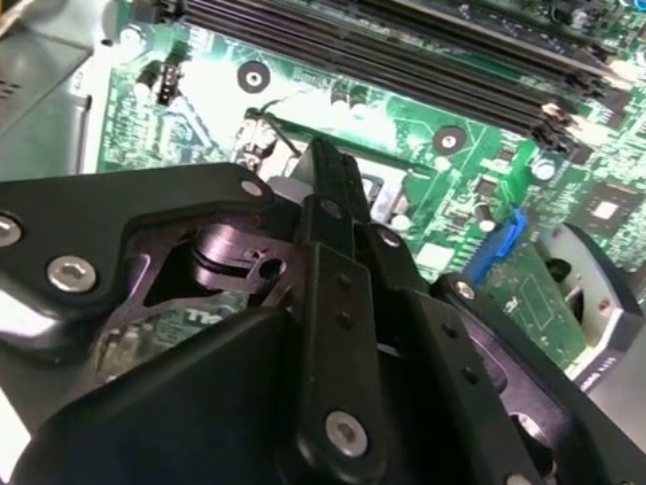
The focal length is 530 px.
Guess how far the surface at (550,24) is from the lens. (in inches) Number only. 6.8
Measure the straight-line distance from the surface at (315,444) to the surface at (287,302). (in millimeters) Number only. 35
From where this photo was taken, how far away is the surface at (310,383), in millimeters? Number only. 69
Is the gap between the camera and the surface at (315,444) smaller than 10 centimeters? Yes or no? yes
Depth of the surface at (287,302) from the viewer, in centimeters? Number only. 9.5
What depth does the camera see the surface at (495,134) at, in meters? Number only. 0.198
